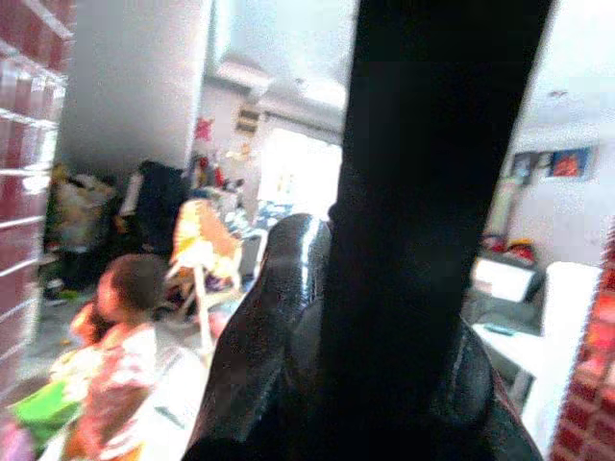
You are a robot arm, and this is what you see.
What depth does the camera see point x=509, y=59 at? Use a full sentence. The distance between the lens and point x=509, y=59 is 5.0 centimetres.
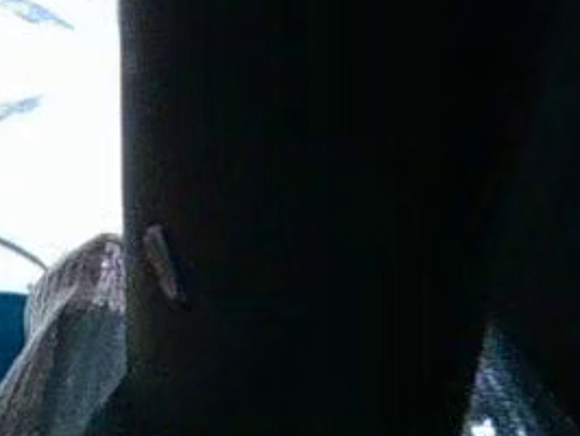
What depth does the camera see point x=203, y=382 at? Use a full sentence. The distance between the lens and point x=203, y=382 is 5.8 centimetres.
